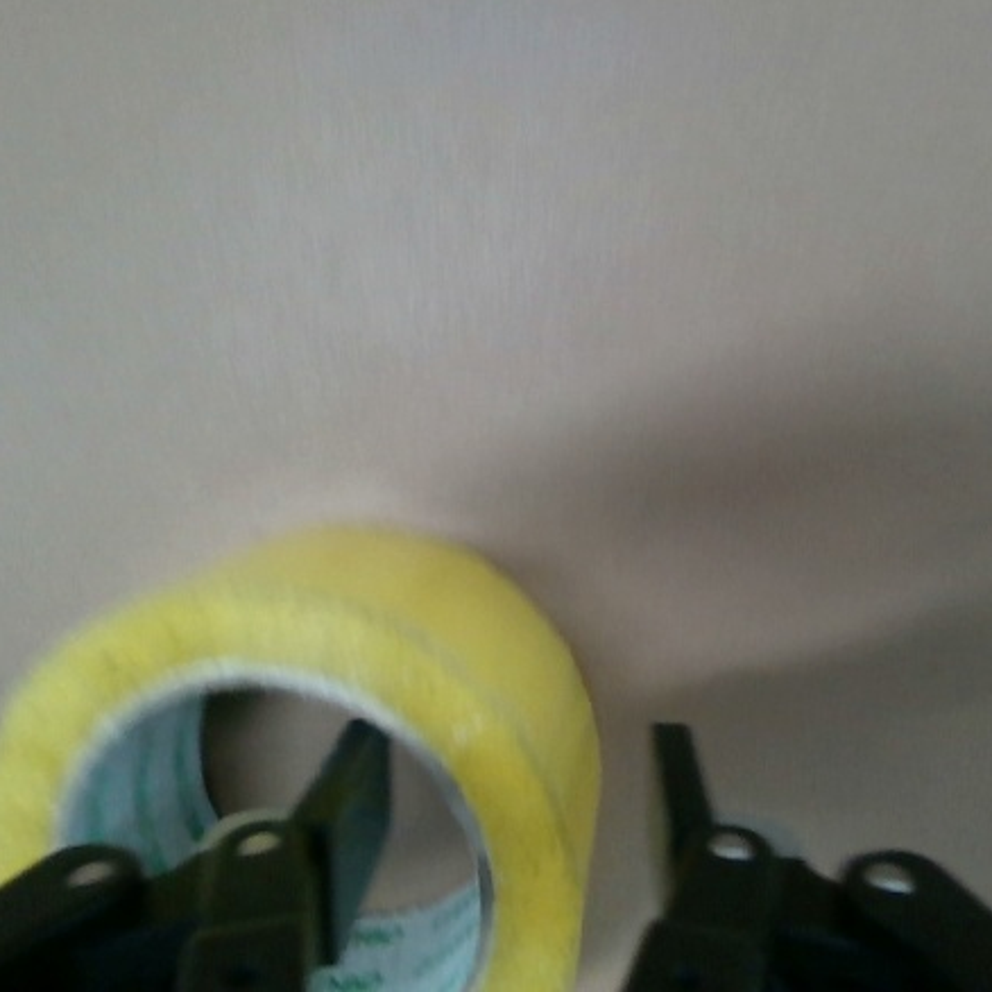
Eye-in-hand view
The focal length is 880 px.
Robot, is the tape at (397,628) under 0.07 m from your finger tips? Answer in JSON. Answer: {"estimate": true}
